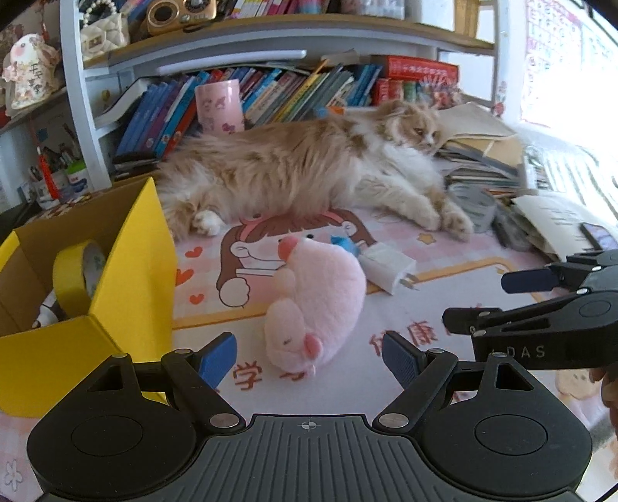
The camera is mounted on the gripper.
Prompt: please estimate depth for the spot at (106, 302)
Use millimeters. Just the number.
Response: 137

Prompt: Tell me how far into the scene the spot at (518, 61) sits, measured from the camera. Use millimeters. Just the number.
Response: 664

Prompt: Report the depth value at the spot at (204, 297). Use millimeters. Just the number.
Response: 291

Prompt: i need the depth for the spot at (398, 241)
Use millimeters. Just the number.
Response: 358

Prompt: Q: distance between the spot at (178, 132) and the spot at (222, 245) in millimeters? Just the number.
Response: 356

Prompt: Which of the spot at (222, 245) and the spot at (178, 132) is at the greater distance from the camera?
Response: spot at (178, 132)

